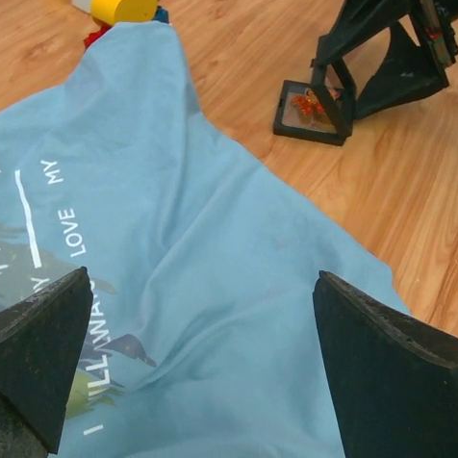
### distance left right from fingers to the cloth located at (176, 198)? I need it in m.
left: 0.024 m

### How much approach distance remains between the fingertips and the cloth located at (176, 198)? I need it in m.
roughly 0.152 m

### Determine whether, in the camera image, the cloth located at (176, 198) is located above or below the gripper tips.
above

